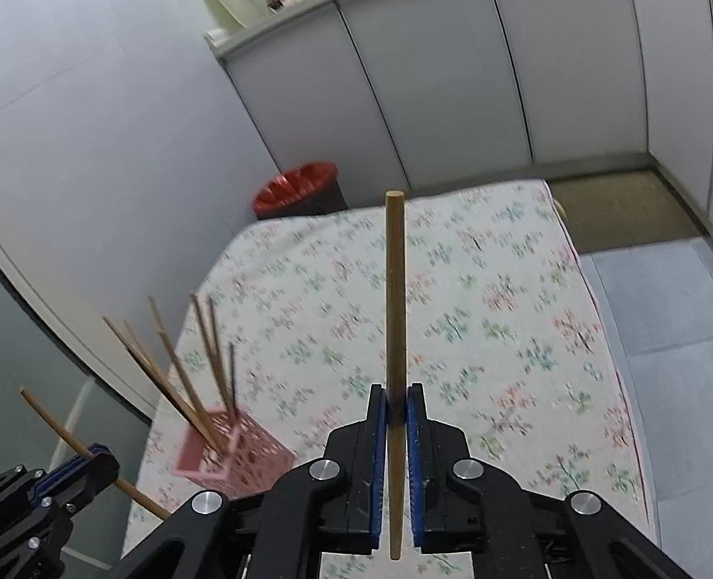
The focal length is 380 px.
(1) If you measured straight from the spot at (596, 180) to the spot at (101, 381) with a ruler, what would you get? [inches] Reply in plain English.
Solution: Around 53.5 inches.
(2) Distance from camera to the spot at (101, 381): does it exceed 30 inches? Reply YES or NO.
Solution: NO
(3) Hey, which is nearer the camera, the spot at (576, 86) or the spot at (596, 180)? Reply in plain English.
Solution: Going with the spot at (576, 86).
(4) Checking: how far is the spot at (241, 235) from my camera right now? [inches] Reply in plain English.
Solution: About 29.9 inches.
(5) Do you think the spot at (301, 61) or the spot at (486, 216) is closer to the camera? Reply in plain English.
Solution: The spot at (486, 216) is the nearer one.
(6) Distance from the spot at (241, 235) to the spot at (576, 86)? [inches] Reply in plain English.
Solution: It comes to 38.3 inches.
